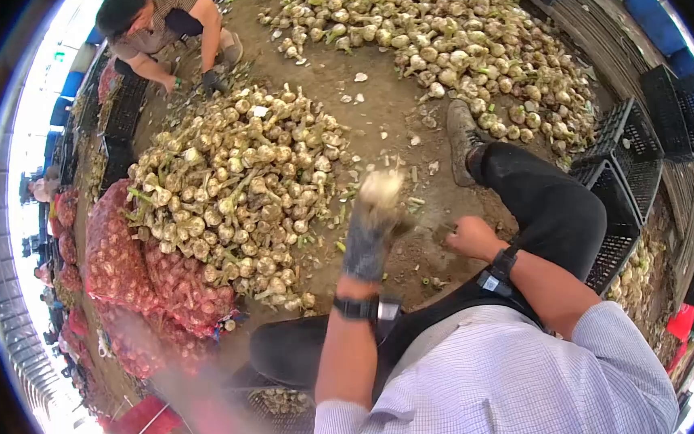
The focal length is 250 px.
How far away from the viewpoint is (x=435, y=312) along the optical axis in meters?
0.40

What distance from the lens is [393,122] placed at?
0.73 m

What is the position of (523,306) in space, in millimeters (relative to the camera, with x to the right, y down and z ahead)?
(300, 151, 325)

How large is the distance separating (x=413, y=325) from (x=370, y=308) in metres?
0.13

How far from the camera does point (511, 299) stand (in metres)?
0.34

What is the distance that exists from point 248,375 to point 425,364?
835 millimetres

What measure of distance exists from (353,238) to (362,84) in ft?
2.02

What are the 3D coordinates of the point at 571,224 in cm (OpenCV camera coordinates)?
(39.8, 0.5, 30.5)

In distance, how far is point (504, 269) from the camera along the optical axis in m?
0.36

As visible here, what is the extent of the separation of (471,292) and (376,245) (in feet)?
0.73

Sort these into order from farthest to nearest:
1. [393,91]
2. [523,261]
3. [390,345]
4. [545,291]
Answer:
1. [393,91]
2. [390,345]
3. [523,261]
4. [545,291]

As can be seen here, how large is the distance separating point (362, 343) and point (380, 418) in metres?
0.12

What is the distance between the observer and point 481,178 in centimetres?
57.3

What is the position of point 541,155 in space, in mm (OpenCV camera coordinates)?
(615, -213, 598)

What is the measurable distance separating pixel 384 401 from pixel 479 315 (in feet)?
0.68

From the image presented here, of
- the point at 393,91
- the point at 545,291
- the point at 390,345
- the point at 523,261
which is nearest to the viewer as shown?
the point at 545,291

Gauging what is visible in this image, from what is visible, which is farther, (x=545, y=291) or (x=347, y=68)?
(x=347, y=68)

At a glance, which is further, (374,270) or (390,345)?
(390,345)

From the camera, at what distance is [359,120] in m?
0.75

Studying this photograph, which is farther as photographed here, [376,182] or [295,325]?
[295,325]

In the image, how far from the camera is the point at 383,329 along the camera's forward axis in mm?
344

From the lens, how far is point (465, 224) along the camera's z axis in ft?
1.47

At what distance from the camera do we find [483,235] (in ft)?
1.34
